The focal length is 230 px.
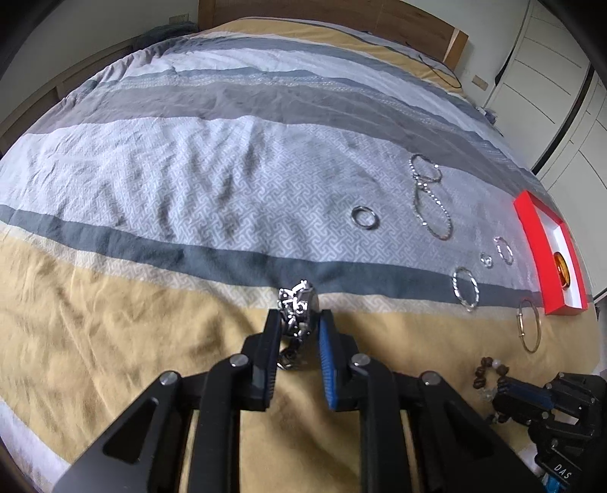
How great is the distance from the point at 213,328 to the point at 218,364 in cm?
5.3

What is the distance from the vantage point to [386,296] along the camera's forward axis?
0.15 meters

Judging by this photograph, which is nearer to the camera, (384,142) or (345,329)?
(345,329)

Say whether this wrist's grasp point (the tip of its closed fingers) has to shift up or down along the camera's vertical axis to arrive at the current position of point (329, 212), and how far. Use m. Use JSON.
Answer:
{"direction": "up", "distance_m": 0.067}

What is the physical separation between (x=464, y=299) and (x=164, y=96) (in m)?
0.48

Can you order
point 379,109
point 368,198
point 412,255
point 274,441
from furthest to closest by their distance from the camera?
point 379,109, point 368,198, point 412,255, point 274,441

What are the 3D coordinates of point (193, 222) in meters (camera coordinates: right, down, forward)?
(-0.076, -0.024, 0.154)

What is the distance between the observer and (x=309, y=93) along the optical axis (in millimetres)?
304

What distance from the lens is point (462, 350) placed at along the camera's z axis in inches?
5.22

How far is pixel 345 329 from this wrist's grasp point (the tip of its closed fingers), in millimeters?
29

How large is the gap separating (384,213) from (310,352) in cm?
12.7

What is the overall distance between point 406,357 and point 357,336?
3.6cm

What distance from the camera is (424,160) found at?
0.845 feet

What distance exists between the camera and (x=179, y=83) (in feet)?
0.99

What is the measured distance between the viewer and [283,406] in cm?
10.4

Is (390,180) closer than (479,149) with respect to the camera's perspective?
Yes

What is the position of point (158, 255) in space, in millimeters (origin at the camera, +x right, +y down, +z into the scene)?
(-97, 0, 138)

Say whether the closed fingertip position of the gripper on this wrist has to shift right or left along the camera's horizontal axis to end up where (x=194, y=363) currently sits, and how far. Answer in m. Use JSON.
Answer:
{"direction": "left", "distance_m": 0.058}

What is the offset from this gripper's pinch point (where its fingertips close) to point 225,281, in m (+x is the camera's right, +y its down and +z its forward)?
(-0.046, -0.019, 0.007)

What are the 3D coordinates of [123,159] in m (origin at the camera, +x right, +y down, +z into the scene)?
(-0.186, -0.102, 0.177)

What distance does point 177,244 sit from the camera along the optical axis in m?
0.14

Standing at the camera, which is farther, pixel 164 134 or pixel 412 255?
pixel 164 134

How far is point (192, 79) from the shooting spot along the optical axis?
31.9 cm

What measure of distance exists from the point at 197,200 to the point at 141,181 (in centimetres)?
6.8

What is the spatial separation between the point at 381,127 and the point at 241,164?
209 mm

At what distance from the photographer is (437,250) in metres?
0.18

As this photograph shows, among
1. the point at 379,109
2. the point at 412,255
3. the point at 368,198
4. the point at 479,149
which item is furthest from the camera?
the point at 479,149
